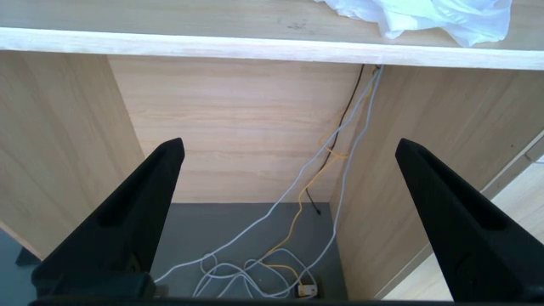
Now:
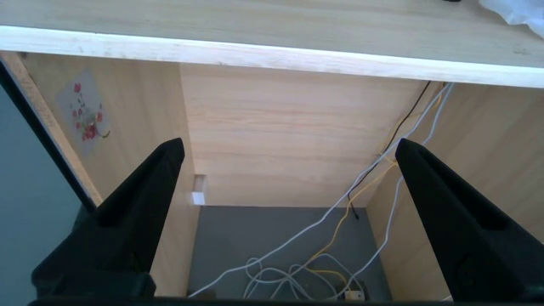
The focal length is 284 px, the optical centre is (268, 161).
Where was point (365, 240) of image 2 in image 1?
[324, 234]
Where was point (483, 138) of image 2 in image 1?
[404, 125]
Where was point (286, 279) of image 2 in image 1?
[239, 274]
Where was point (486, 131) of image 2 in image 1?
[406, 118]
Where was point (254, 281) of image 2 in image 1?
[207, 276]
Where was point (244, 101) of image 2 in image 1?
[180, 96]
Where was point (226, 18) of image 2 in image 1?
out of view
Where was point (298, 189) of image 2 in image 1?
[256, 184]
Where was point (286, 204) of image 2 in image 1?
[247, 200]
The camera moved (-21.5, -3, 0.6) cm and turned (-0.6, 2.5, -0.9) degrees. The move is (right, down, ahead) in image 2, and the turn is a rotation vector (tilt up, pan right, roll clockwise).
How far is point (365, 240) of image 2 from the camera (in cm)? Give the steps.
In image 1: (324, 234)
Lens distortion: small
With the camera's turn undone = (324, 234) rotated by (0.6, -2.5, 0.9) degrees = (310, 231)
Parallax in x = 310 - 365 = -55 px
Pixels from centre = 310 - 268 = 42 px
Depth = (focal length · move right - pixels from centre · move ahead) / parallax = (284 · (-21.5) - 42 · 0.6) / (-55) = (-6106 - 25.2) / (-55) = -6131.2 / (-55) = 111.5 cm
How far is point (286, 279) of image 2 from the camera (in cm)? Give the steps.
In image 1: (239, 274)
Lens distortion: small
With the camera's turn undone = (239, 274) rotated by (0.6, -2.5, 0.9) degrees = (225, 271)
Parallax in x = 225 - 286 = -61 px
Pixels from centre = 225 - 268 = -43 px
Depth = (focal length · move right - pixels from centre · move ahead) / parallax = (284 · (-21.5) - (-43) · 0.6) / (-61) = (-6106 - (-25.8)) / (-61) = -6080.2 / (-61) = 99.7 cm
